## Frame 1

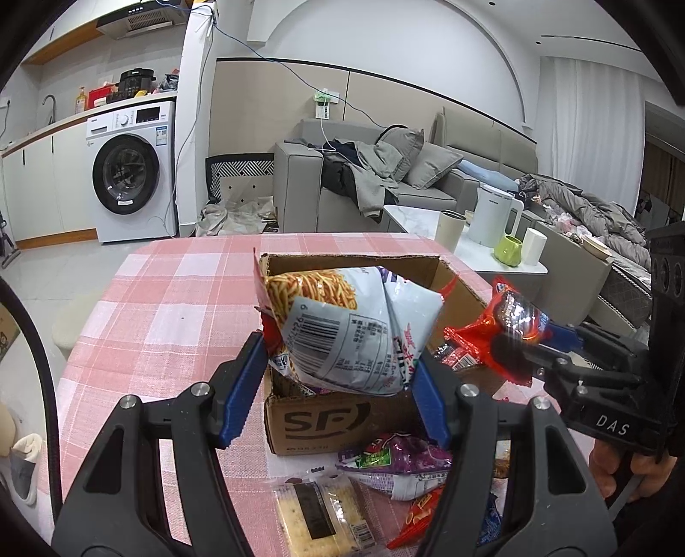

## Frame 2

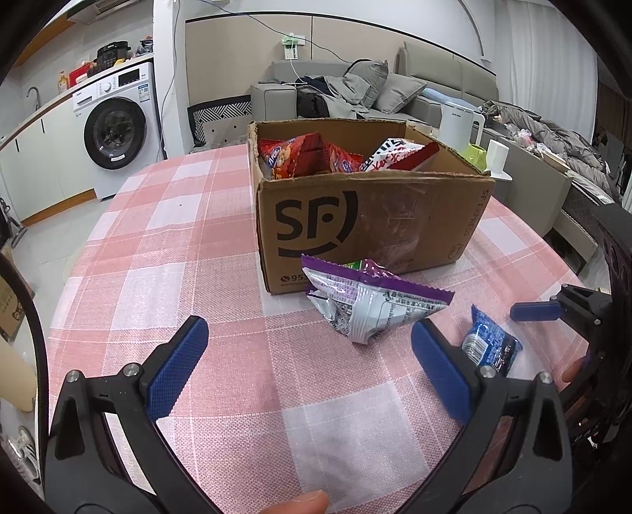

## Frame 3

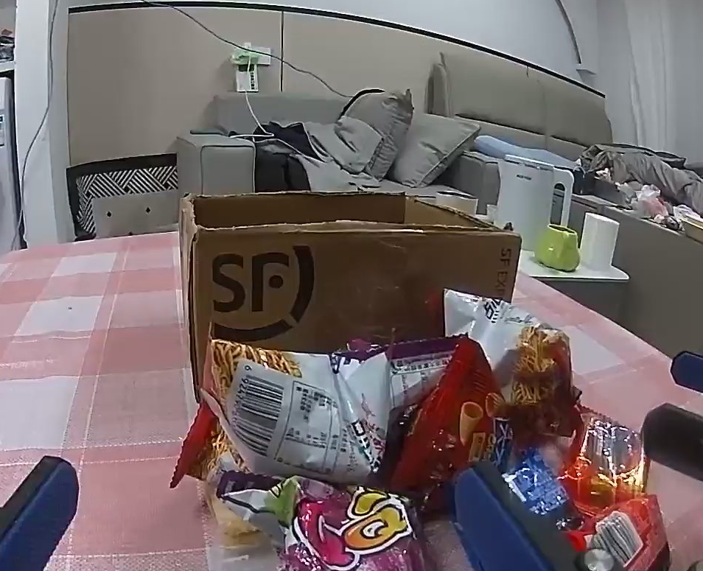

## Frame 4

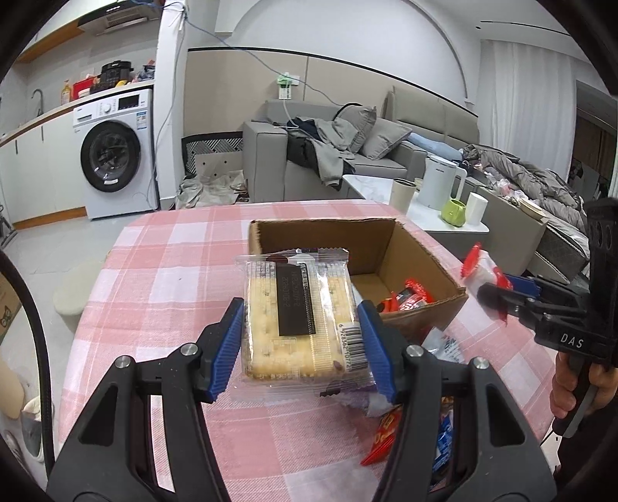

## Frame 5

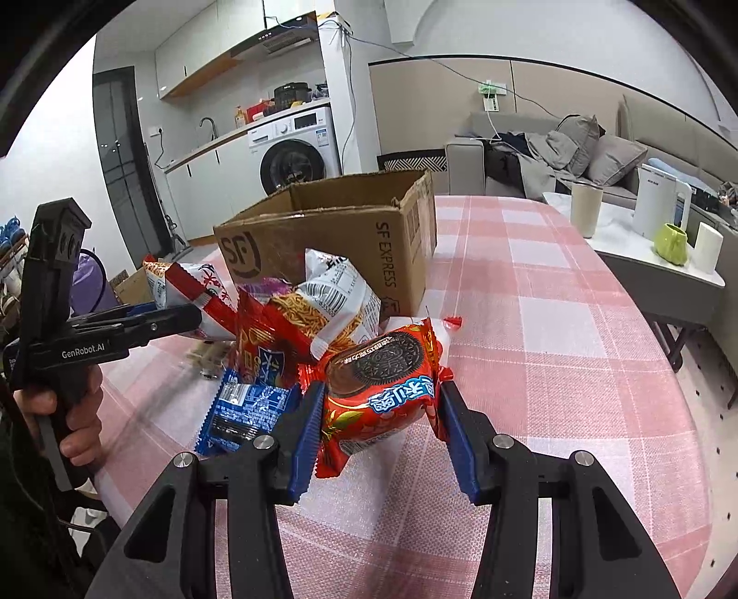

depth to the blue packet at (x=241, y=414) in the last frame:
155 mm.
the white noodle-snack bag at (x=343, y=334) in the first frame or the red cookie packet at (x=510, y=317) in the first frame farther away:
The red cookie packet.
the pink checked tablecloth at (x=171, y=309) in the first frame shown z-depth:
319 mm.
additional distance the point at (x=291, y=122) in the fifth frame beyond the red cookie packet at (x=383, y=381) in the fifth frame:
1330 mm.
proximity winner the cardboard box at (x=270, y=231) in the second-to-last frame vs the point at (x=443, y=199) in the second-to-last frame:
The cardboard box at (x=270, y=231) in the second-to-last frame.
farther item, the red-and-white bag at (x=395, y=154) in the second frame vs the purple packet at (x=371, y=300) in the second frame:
The red-and-white bag.
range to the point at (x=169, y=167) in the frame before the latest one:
1356 mm.
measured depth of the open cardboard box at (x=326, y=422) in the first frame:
145 mm.
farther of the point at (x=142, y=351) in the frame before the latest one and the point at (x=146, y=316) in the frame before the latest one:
The point at (x=146, y=316) in the frame before the latest one.
